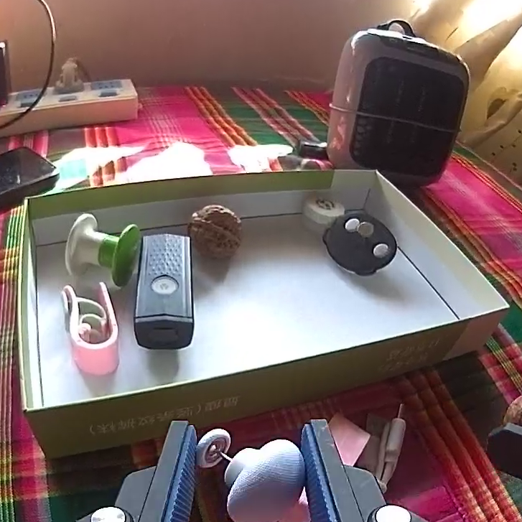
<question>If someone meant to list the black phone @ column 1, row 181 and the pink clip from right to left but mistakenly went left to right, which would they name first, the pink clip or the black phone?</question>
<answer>The black phone.</answer>
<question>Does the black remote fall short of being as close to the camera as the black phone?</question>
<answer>No.</answer>
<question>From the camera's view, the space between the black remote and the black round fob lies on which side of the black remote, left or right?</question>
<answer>Right.</answer>
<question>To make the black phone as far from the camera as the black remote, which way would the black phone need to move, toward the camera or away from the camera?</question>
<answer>Toward the camera.</answer>
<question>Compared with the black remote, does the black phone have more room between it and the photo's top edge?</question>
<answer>No.</answer>
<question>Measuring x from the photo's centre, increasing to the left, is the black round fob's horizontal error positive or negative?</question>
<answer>Negative.</answer>
